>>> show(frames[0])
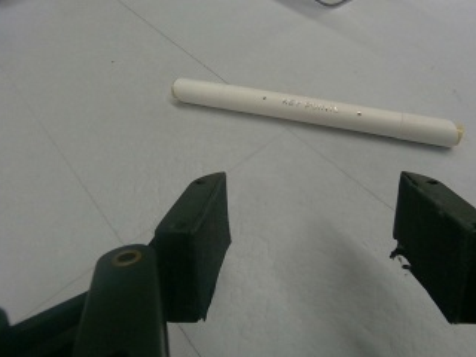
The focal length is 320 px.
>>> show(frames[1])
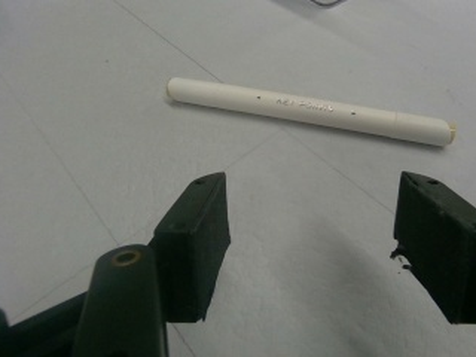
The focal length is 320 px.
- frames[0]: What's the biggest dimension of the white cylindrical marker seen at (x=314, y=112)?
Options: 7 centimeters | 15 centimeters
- 15 centimeters
